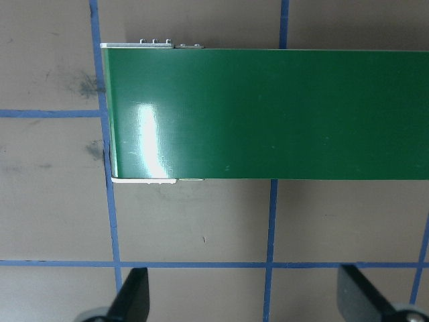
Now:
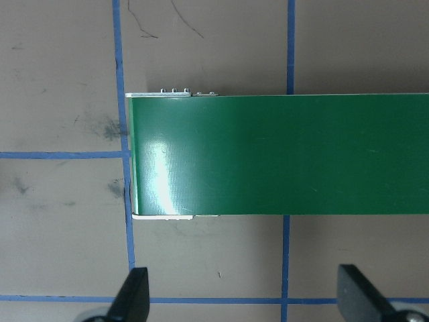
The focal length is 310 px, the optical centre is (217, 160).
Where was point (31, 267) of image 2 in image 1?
[7, 231]
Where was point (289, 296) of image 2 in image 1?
[274, 260]
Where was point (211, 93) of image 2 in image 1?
[196, 45]
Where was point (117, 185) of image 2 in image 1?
[96, 147]
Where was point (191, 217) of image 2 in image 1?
[174, 180]
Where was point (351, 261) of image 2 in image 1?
[338, 226]
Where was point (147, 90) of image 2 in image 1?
[126, 41]
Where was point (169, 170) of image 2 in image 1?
[151, 131]
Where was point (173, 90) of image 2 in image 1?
[154, 41]
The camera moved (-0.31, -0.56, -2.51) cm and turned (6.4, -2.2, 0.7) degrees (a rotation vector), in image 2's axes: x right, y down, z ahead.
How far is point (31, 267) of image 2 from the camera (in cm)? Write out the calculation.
Same point in image 1: (7, 231)
Lens distortion: small
Corrected for the turn = (7, 231) rotated by (-6.4, 2.2, -0.7) degrees = (19, 269)
Disparity in x = 19 - 31 = -12 px
Pixels from centre = 19 - 217 = -198 px
Depth = (focal length * move right - pixels from centre * move ahead) / disparity = (310 * (-0.31) - (-198) * (-2.51)) / (-12) = (-96.1 - 496.98) / (-12) = -593.08 / (-12) = 49.4 cm
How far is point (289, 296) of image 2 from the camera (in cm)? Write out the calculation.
Same point in image 1: (274, 260)
Lens distortion: small
Corrected for the turn = (274, 260) rotated by (-6.4, 2.2, -0.7) degrees = (291, 300)
Disparity in y = 300 - 296 = 4 px, too small to triangulate
Depth by eye ≈ 49.1 cm
